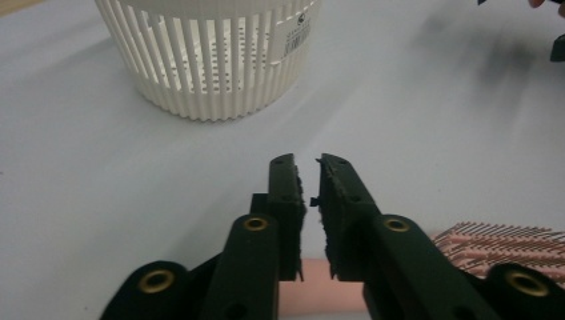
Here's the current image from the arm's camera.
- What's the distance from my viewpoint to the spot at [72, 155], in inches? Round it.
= 7
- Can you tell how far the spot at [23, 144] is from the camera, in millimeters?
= 186
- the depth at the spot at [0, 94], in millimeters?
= 207
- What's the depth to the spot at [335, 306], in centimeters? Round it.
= 15
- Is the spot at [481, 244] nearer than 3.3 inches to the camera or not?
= no
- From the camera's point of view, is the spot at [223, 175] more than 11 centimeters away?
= yes
